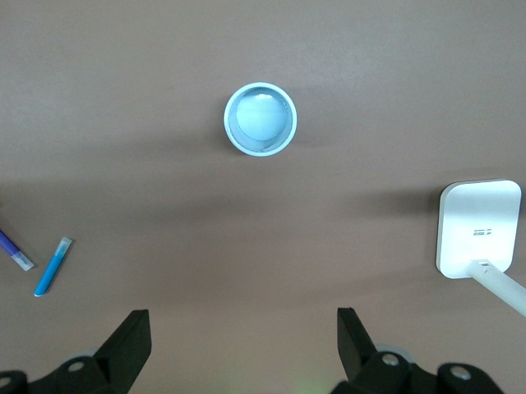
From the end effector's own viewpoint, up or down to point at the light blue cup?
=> up
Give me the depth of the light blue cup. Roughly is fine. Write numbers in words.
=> forty-eight centimetres
